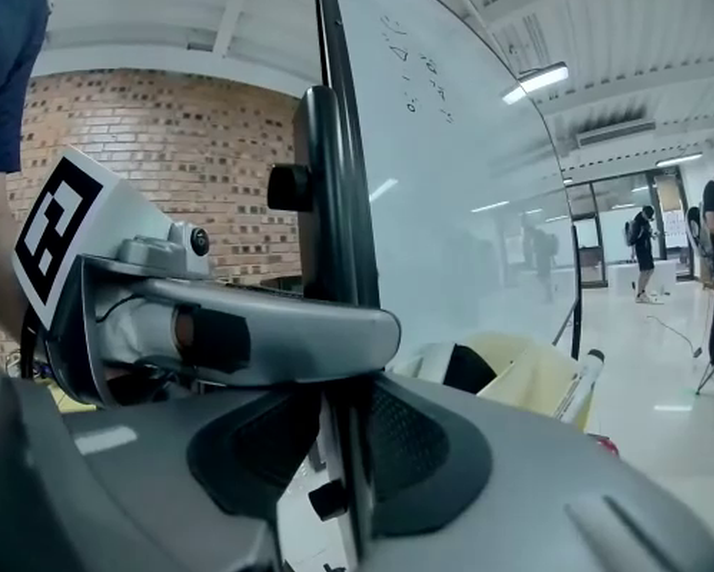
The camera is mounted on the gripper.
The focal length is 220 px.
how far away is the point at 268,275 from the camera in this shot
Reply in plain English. The z-distance from the camera to the point at 268,275 is 1.046 meters.
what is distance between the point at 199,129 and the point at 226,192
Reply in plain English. The distance from the point at 199,129 to the point at 226,192 is 0.386 meters.
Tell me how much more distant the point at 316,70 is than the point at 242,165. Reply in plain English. The point at 316,70 is more remote from the camera than the point at 242,165 by 0.242 meters.
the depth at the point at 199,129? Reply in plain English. The point at 199,129 has a depth from the camera of 0.777 meters.
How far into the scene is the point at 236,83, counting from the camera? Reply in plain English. In this image, the depth of the point at 236,83 is roughly 0.860 meters.
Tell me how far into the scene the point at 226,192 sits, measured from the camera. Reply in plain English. In camera coordinates, the point at 226,192 has a depth of 0.898 meters.
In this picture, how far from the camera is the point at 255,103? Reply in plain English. From the viewpoint of this photo, the point at 255,103 is 0.944 meters away.
